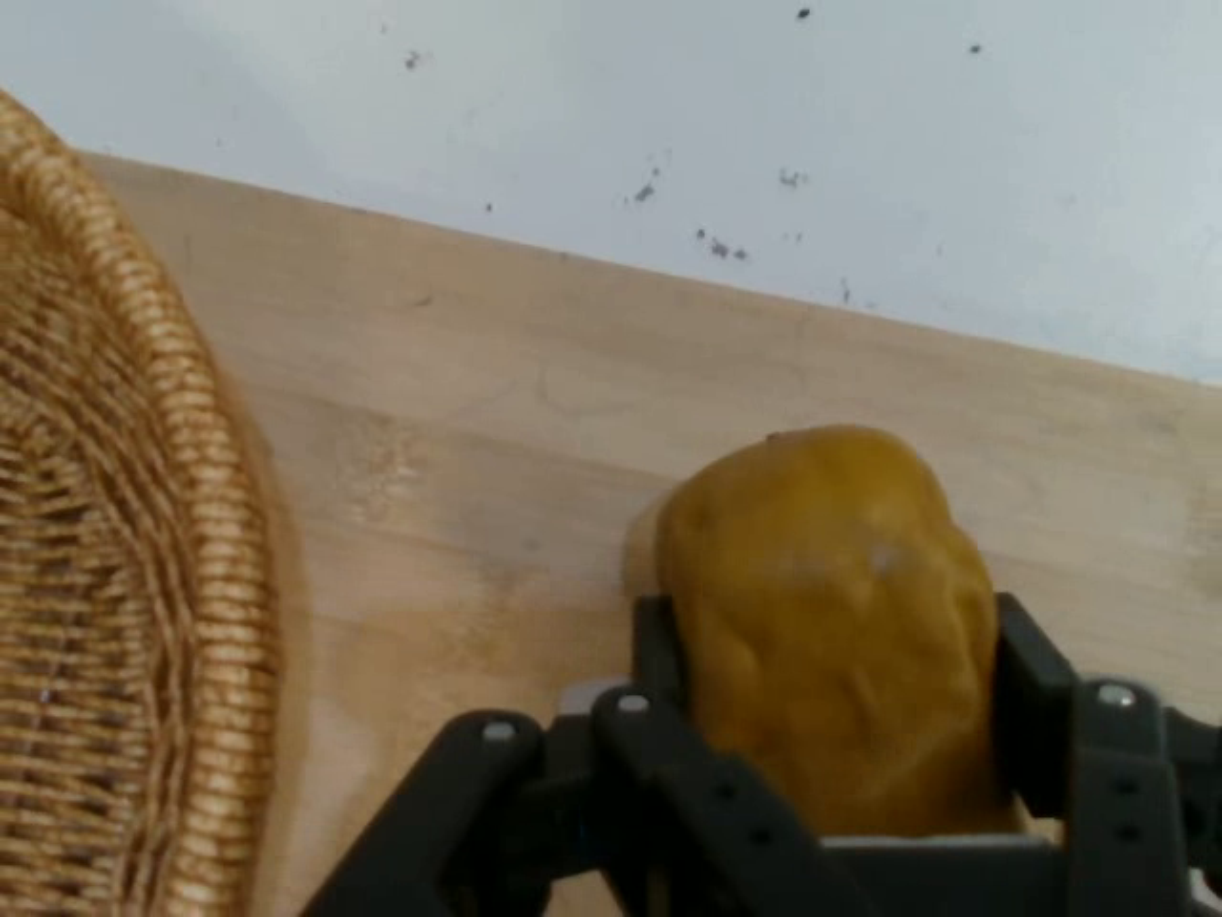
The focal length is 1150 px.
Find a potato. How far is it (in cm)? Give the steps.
Pixel: (827, 610)
Edges: (687, 655), (998, 619)
Size in pixels = sqrt((998 - 687)^2 + (655 - 619)^2) = 313 px
True size ≈ 4.4 cm
Depth = focal length * true size / size in pixels = 1150 * 4.4 / 313 = 16.2 cm
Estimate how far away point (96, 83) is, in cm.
29.8
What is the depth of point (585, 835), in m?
0.134
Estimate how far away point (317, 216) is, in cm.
26.1
